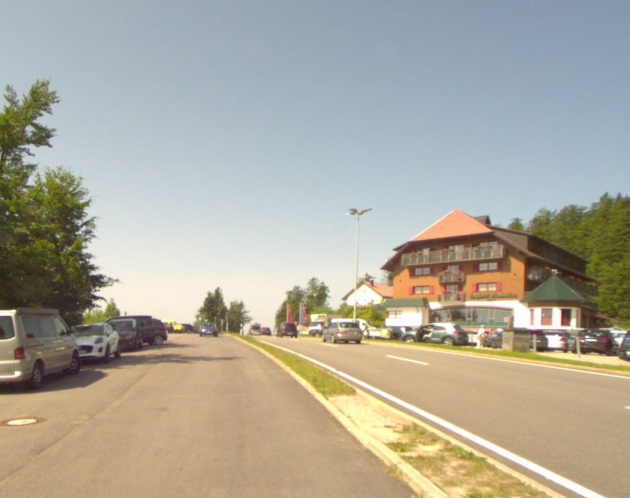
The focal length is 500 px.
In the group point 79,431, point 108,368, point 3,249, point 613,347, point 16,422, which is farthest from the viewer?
point 613,347

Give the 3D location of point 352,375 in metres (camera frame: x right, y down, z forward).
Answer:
(0.92, 3.50, 14.11)

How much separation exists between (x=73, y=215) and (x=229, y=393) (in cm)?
1723

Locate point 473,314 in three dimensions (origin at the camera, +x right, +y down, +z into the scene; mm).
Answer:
(21374, 9791, 79095)

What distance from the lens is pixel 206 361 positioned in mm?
18091

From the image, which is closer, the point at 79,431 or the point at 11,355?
the point at 79,431

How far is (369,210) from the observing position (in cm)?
4406

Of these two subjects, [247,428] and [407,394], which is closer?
[247,428]

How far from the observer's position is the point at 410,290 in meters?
84.7

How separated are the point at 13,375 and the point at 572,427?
34.1ft

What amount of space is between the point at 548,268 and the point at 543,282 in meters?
5.90

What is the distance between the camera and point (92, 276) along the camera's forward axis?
27.1m

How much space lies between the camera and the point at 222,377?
44.7 feet

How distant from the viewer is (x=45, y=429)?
22.3 ft

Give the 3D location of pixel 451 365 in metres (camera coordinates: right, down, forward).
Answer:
(4.26, 3.90, 17.69)

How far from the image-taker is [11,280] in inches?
582

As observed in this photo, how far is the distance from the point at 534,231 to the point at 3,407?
76.8 m

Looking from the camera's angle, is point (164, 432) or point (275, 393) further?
point (275, 393)

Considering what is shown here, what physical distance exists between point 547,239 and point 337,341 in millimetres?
59237

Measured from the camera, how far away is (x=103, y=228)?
24589 millimetres

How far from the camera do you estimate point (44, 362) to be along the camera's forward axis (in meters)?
10.8

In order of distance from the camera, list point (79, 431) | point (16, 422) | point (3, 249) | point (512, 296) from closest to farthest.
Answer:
1. point (79, 431)
2. point (16, 422)
3. point (3, 249)
4. point (512, 296)

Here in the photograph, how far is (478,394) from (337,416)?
4005mm
